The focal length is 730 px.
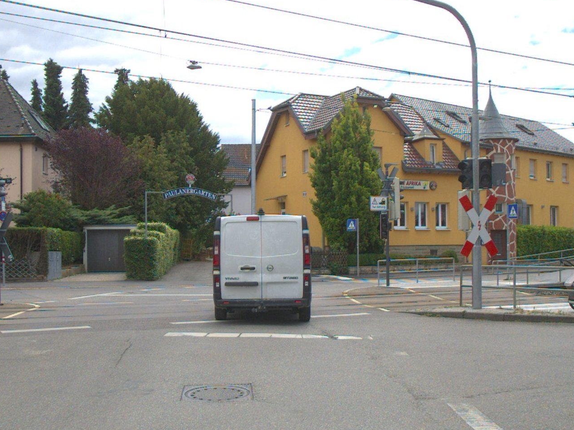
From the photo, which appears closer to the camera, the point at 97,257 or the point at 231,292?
the point at 231,292

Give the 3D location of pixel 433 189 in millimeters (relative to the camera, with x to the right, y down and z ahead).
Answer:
(9044, -1508, 45577)

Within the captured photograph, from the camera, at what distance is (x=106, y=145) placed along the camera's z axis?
1665 inches

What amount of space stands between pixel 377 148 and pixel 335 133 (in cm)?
439

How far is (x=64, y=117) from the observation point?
6811cm

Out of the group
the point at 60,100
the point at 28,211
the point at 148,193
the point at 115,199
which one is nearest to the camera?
the point at 28,211

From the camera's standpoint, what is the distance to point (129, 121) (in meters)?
51.6

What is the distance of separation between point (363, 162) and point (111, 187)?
14.9 metres

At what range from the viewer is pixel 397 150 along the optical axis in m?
44.5

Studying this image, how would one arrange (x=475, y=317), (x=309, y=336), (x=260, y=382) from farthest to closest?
(x=475, y=317), (x=309, y=336), (x=260, y=382)

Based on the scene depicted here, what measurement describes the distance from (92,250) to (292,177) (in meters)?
13.7

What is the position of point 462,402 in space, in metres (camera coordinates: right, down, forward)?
(1.70, 1.74, 7.13)

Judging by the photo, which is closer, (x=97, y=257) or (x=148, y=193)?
(x=97, y=257)

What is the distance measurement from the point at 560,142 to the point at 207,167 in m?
29.8

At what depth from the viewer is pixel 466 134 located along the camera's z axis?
4988 cm

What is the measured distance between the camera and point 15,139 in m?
41.8

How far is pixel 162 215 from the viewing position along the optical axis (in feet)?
153

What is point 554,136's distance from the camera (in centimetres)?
6404

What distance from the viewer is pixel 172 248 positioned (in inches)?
1630

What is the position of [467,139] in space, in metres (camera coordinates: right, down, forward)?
(11.54, -4.59, 47.43)

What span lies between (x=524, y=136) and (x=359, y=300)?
4280cm

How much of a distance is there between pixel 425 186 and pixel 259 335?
34931 millimetres

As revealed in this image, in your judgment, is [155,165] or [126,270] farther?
[155,165]
